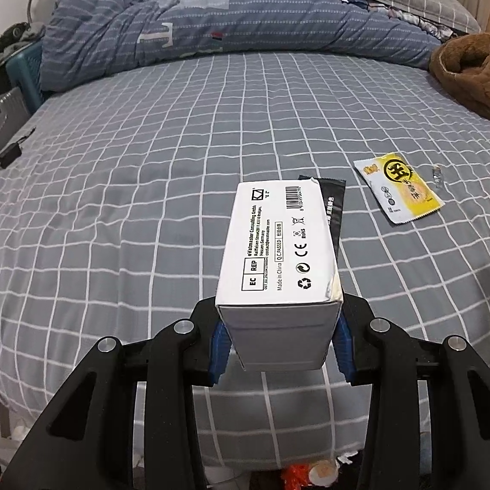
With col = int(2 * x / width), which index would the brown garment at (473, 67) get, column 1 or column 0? column 1
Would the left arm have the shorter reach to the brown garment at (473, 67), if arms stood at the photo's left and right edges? no
